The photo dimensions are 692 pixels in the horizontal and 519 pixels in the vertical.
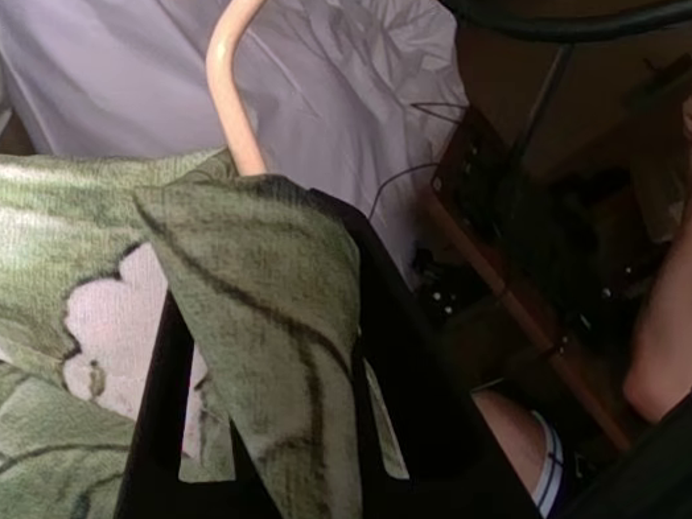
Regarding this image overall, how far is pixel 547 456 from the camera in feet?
3.953

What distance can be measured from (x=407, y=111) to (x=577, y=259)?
358mm

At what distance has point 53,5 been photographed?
1.078 meters

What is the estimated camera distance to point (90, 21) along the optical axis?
1074mm

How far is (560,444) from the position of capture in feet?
4.004

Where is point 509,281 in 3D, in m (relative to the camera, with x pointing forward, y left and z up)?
(0.973, -0.170, -0.024)

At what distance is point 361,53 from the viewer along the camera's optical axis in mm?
1416

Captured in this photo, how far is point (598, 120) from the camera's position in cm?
310.6

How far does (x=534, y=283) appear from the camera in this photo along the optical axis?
40.40 inches

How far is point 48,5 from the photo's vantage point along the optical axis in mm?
1078

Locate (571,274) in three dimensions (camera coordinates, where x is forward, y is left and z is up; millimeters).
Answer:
(1150, -277, -19)

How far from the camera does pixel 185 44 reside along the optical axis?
3.454ft

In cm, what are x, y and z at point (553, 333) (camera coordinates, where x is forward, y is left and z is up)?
(98.5, -22.0, -8.1)
